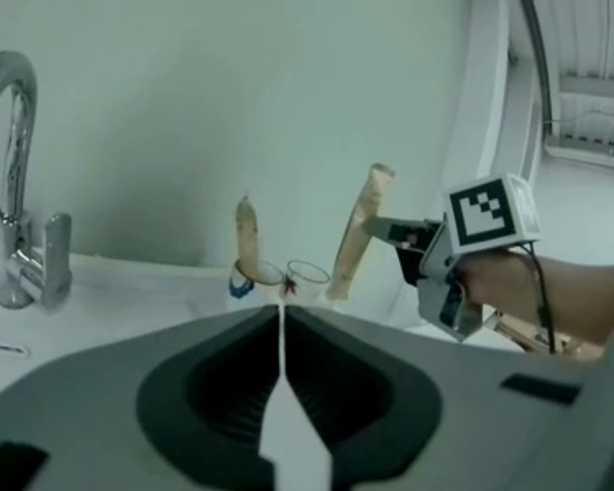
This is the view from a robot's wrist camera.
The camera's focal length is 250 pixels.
Measured from the camera, pixel (x=463, y=104) sits behind pixel (x=137, y=28) by 71.3 centimetres.
The Euclidean distance from pixel (x=463, y=104) to pixel (x=363, y=33) measures 75.4 centimetres.
Measured in 3D, the distance from pixel (x=396, y=234) to pixel (x=281, y=242) is 39.3 centimetres.
In terms of distance to the camera, between pixel (x=281, y=242) and pixel (x=396, y=234) the larger belongs to pixel (x=281, y=242).
The depth of pixel (x=148, y=270) is 32.5 centimetres.
Of pixel (x=120, y=317) and pixel (x=363, y=33), nearest the camera position is pixel (x=120, y=317).
